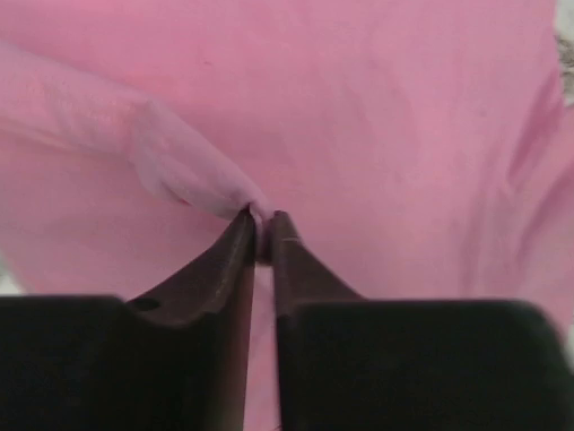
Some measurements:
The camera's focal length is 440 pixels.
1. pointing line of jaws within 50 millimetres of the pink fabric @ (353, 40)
No
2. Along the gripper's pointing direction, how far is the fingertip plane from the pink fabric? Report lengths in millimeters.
175 millimetres
